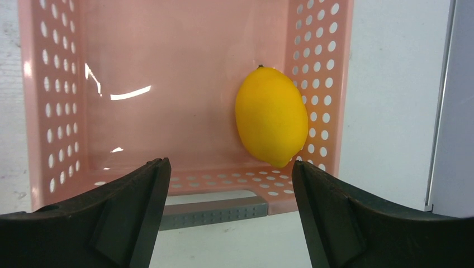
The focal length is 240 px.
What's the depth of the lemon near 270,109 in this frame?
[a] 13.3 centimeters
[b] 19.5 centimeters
[b] 19.5 centimeters
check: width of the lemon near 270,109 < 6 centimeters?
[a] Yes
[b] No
[b] No
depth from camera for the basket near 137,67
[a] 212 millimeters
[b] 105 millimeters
[a] 212 millimeters
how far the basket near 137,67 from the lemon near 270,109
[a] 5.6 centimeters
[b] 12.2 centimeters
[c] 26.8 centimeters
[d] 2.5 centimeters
[b] 12.2 centimeters
